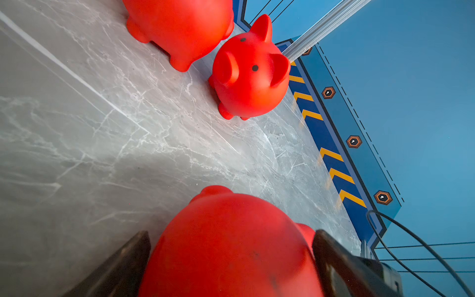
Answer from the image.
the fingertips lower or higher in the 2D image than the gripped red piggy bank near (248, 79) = lower
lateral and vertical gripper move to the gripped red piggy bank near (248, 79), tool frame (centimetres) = right by 1.8 / up by 6.6
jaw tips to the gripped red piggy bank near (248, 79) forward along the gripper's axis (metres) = 0.139
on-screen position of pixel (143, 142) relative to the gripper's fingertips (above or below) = above
